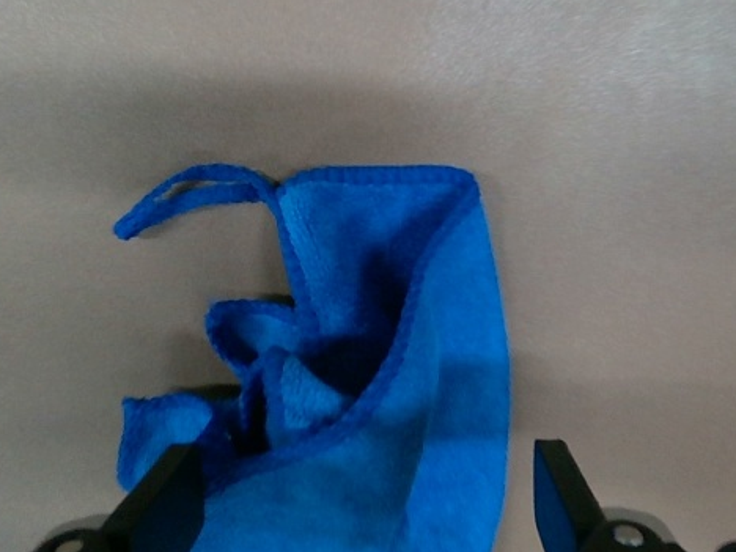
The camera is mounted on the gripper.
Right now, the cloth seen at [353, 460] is 17 mm from the gripper tips.
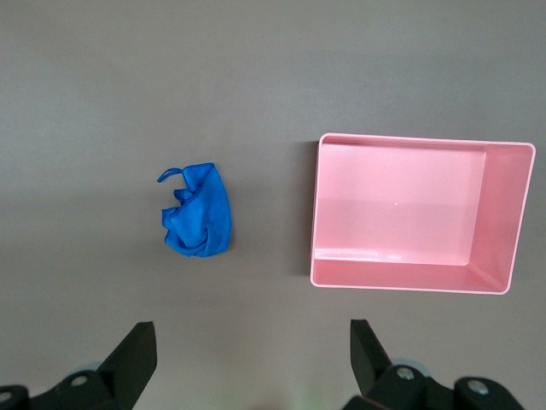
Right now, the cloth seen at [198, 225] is 430 mm from the gripper tips.
